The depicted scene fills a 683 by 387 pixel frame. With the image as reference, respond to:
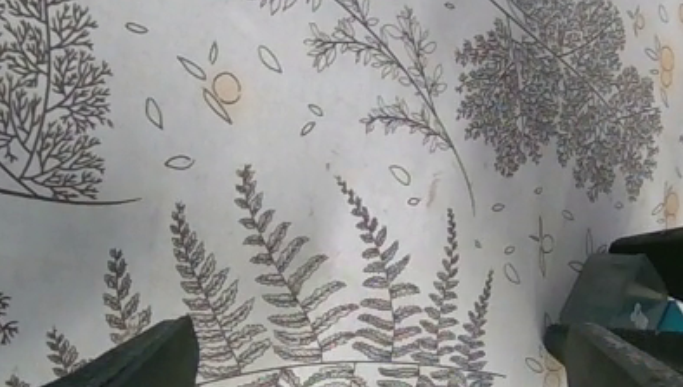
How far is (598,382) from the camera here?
12.2 cm

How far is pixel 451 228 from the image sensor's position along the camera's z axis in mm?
227

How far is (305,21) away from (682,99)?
0.192 meters

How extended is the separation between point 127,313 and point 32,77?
0.053 meters

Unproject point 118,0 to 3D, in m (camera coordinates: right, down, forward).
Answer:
(-0.047, -0.041, 0.165)

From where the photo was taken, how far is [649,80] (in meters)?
0.294

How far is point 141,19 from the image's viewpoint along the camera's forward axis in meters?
0.168

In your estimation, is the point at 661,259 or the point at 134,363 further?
the point at 661,259

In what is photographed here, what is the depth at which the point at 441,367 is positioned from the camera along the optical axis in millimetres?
226

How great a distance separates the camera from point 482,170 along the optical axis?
235 mm

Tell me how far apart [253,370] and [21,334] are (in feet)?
0.185

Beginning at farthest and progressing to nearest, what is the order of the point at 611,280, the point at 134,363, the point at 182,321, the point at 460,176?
the point at 611,280, the point at 460,176, the point at 182,321, the point at 134,363

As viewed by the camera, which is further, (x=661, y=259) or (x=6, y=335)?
(x=661, y=259)

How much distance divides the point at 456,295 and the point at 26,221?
0.127 m

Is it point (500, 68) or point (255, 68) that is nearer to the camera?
point (255, 68)

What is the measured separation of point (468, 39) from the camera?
0.756 feet

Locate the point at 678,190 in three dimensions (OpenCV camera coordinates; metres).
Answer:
(0.145, -0.002, 0.311)

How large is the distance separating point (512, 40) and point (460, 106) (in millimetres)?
33

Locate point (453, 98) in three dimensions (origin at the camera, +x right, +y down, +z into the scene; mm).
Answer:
(34, -29, 227)

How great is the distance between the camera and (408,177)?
21.6 centimetres

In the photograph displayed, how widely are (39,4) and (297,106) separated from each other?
0.064 meters

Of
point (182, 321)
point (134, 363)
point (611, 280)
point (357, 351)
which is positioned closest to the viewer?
point (134, 363)

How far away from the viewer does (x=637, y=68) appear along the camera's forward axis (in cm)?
28.8
